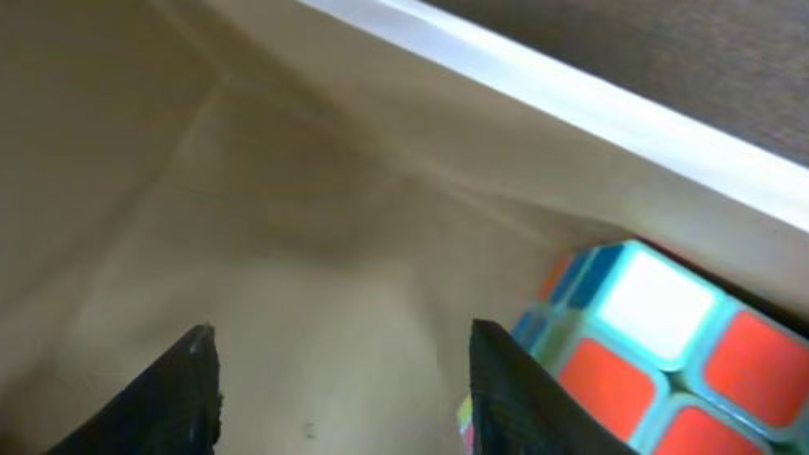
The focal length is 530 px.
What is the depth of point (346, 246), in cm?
16.8
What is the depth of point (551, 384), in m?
0.07
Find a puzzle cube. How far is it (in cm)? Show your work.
Position in the image: (761, 372)
Edge pixels: (734, 415), (787, 329)
Apparent size = sqrt((787 - 734)**2 + (415 - 329)**2) = 101 px
True size ~ 1.8 cm
Depth = focal length * true size / apparent size = 530 * 1.8 / 101 = 9.4 cm
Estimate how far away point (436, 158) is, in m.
0.15
